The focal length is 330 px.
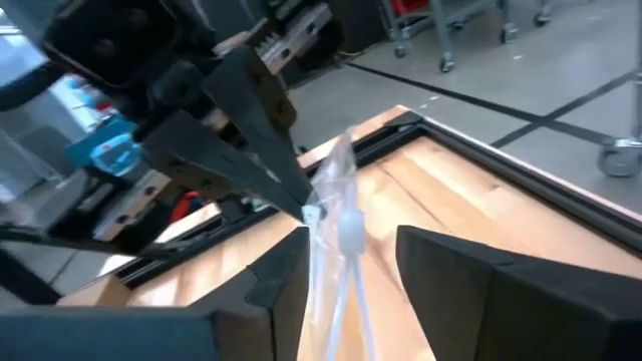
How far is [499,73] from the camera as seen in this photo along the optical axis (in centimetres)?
233.3

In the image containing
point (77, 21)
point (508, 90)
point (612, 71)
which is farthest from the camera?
point (508, 90)

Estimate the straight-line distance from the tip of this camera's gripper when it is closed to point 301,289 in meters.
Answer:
0.03

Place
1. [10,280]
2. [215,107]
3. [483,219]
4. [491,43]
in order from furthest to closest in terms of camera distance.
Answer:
1. [491,43]
2. [10,280]
3. [483,219]
4. [215,107]

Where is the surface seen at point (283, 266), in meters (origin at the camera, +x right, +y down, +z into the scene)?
(-0.009, 0.020, 0.076)

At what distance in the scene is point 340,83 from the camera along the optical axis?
12.881ft

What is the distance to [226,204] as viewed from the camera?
56.2 centimetres

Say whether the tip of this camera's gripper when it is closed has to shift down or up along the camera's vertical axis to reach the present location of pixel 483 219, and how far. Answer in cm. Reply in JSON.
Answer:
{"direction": "down", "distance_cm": 2.3}

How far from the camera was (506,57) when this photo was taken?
2.51m

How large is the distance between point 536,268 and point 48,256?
4.26 m

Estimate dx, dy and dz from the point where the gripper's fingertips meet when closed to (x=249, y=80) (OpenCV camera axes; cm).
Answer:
(-4.3, -6.4, 3.7)

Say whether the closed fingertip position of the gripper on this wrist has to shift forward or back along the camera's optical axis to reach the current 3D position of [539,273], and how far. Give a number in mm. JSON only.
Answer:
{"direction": "back", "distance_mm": 54}

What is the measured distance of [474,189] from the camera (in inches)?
16.39

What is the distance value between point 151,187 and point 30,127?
4.39m

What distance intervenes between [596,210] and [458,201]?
0.14m

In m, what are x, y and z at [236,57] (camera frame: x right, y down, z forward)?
(-0.038, -0.056, 0.144)

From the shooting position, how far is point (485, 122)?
187.9 cm

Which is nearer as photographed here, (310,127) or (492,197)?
(492,197)

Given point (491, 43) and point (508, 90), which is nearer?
point (508, 90)

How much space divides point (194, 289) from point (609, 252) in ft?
1.68

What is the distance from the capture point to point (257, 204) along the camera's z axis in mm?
583

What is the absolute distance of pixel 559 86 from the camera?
1.85 metres

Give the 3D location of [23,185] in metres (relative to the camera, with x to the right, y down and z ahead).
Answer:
(-3.481, 0.028, 3.743)

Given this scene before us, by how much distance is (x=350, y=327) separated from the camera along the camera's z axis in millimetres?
329

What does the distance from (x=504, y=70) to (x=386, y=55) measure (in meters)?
1.93

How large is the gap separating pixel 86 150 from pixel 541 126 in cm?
264.3

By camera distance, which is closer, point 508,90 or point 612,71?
point 612,71
